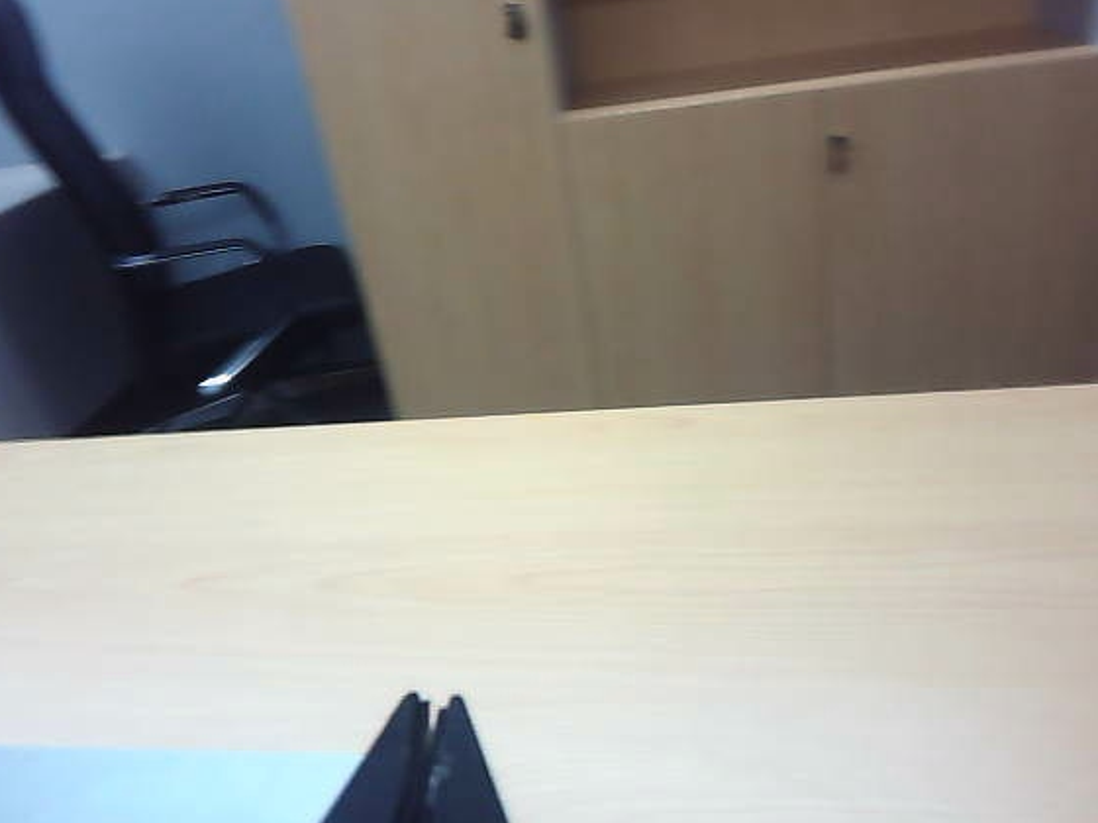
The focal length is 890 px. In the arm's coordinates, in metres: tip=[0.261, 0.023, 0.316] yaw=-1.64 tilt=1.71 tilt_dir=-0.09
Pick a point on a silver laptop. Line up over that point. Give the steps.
Silver laptop: pixel (99, 804)
Where the gripper would land: below the picture
Gap right in the picture ≈ -0.241 m
Gap up in the picture ≈ 0.246 m
Picture right, in the arm's axes = (cos(yaw), sin(yaw)) = (cos(-1.64), sin(-1.64)) = (-0.069, -0.998)
Picture up, in the arm's axes = (-sin(yaw), cos(yaw)) = (0.998, -0.069)
Move = gap right · picture right + gap up · picture up = -0.241 · (-0.069, -0.998) + 0.246 · (0.998, -0.069) = (0.262, 0.224) m
Target = tip + move = (0.261, 0.023) + (0.262, 0.224) = (0.523, 0.247) m
Distance to move = √(0.262² + 0.224²) = 0.345 m
Lined up to begin with (within 0.02 m)? 0.345 ≥ 0.02, so no
